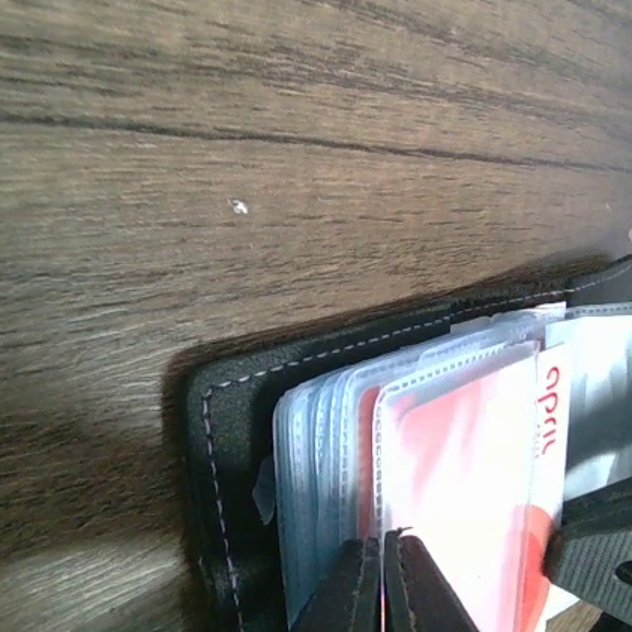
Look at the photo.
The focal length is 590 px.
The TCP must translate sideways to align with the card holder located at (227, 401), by 0.02 m to the left.
